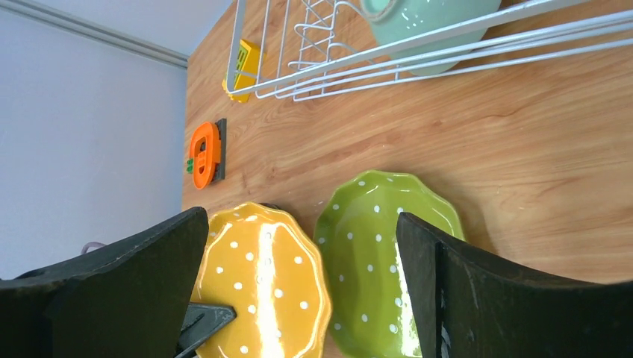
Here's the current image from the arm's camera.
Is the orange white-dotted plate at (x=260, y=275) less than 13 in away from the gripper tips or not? Yes.
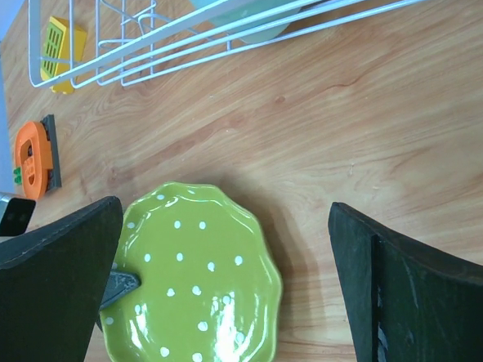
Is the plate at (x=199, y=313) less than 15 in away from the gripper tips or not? Yes.
